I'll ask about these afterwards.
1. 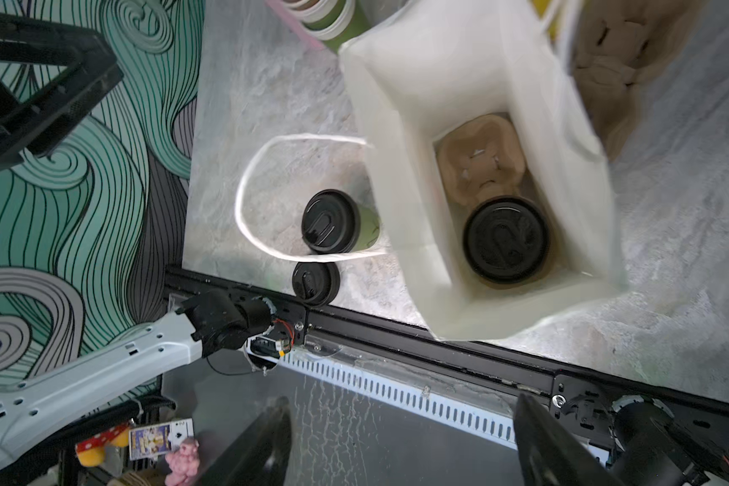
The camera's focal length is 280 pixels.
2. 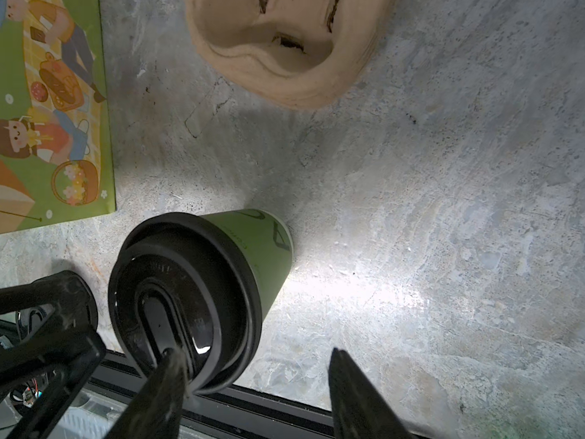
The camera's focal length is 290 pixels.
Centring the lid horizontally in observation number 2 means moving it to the right.
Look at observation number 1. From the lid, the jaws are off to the left as seen in the photo.
